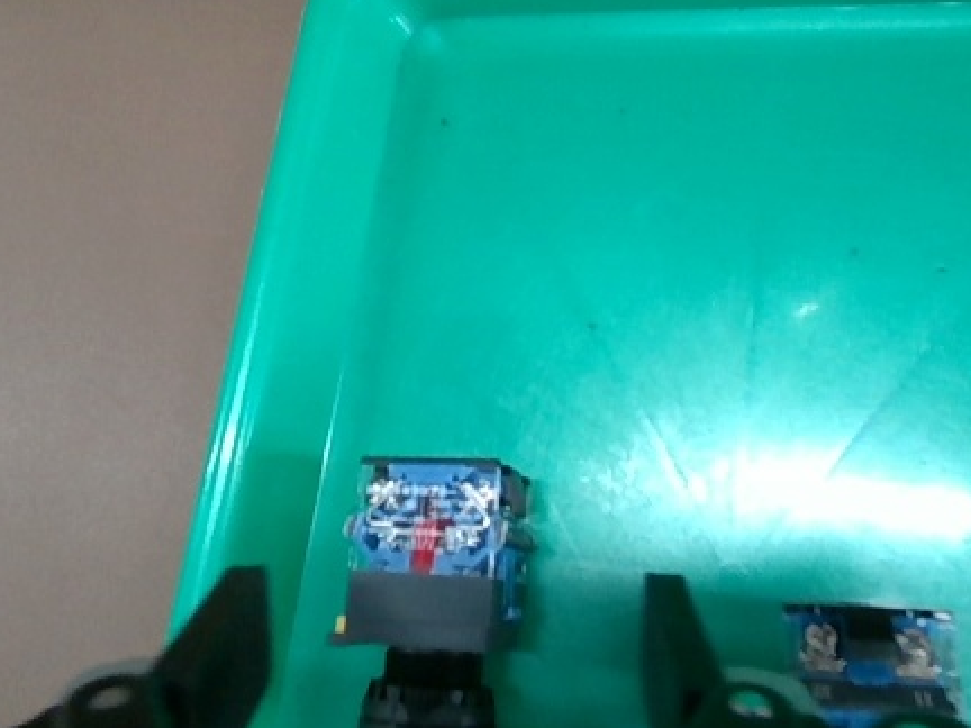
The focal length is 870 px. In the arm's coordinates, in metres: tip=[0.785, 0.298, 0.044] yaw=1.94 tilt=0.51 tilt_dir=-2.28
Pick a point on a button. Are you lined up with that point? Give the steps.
Button: pixel (437, 551)
Going straight down, the gripper lands at: (484, 610)
Error right in the image ≈ -0.010 m
Error up in the image ≈ 0.013 m
Image right, in the arm's axes = (cos(yaw), sin(yaw)) = (cos(1.94), sin(1.94)) = (-0.361, 0.933)
Image up, in the arm's axes = (-sin(yaw), cos(yaw)) = (-0.933, -0.361)
Move = error right * image right + error up * image up = -0.010 * (-0.361, 0.933) + 0.013 * (-0.933, -0.361) = (-0.009, -0.014) m
New position = tip + move = (0.785, 0.298) + (-0.009, -0.014) = (0.776, 0.284) m
Distance to move = sqrt((-0.009)^2 + (-0.014)^2) = 0.017 m
Lined up (within 0.02 m)? 0.017 < 0.02, so yes
